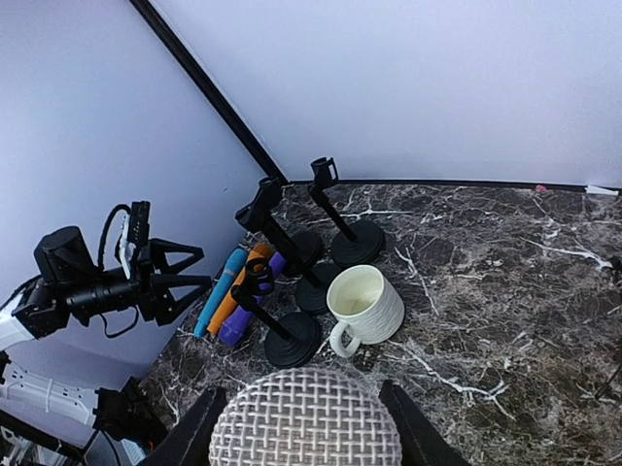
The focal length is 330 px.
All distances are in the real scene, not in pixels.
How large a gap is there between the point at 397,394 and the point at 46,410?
2.203ft

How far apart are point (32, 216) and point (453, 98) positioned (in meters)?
0.887

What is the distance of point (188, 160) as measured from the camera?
0.832 m

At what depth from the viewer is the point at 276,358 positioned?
55.1 centimetres

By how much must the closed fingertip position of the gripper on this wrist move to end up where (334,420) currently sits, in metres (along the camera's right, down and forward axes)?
(0.006, -0.015, -0.034)

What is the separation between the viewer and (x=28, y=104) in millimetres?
533

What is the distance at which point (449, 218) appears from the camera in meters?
0.566

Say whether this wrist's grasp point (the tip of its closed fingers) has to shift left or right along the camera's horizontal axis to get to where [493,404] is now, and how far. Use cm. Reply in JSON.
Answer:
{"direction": "right", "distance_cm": 23.5}

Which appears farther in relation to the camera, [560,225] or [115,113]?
[115,113]

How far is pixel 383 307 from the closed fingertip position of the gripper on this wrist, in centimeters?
37.2

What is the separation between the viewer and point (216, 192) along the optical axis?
0.901 m

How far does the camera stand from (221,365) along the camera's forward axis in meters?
0.624

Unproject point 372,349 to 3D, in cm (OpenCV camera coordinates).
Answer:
(10.8, 17.6, 48.2)

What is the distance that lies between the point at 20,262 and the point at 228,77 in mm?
676

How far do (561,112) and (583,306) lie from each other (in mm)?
295

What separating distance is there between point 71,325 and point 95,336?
0.226 feet

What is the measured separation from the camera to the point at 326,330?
553mm

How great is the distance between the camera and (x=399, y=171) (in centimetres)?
72.5

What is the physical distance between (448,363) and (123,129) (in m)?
0.823

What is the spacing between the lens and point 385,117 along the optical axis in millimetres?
623

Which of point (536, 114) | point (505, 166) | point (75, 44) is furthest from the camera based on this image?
point (75, 44)

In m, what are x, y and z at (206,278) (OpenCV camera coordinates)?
(-0.122, 0.056, 0.410)

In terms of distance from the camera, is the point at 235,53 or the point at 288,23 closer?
the point at 288,23

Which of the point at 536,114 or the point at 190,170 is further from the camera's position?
the point at 190,170

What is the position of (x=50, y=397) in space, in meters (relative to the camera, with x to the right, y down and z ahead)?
(-0.456, 0.296, 0.432)

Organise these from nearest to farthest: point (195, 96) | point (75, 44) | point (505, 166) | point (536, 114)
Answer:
point (536, 114) → point (505, 166) → point (75, 44) → point (195, 96)

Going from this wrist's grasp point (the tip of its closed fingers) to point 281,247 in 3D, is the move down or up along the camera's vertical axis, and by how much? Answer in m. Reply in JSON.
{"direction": "up", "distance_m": 0.031}
